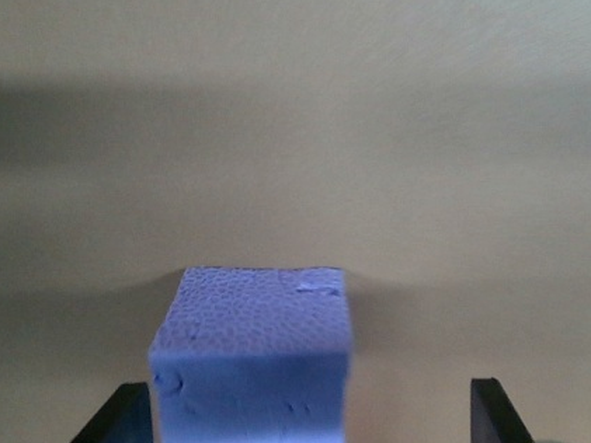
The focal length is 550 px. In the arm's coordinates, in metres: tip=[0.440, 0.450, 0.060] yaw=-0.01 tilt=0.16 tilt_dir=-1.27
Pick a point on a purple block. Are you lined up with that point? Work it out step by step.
Purple block: pixel (254, 405)
Spot straight below the gripper: (313, 387)
Offset right in the image ≈ -0.016 m
Offset up in the image ≈ 0.003 m
Image right, in the arm's axes = (cos(yaw), sin(yaw)) = (cos(-0.01), sin(-0.01)) = (1.000, -0.010)
Image up, in the arm's axes = (-sin(yaw), cos(yaw)) = (0.010, 1.000)
Move = offset right × image right + offset up × image up = -0.016 × (1.000, -0.010) + 0.003 × (0.010, 1.000) = (-0.016, 0.003) m
New position = tip + move = (0.440, 0.450) + (-0.016, 0.003) = (0.424, 0.453) m
Distance to move = √((-0.016)² + 0.003²) = 0.016 m
Lined up (within 0.02 m)? 0.016 < 0.02, so yes
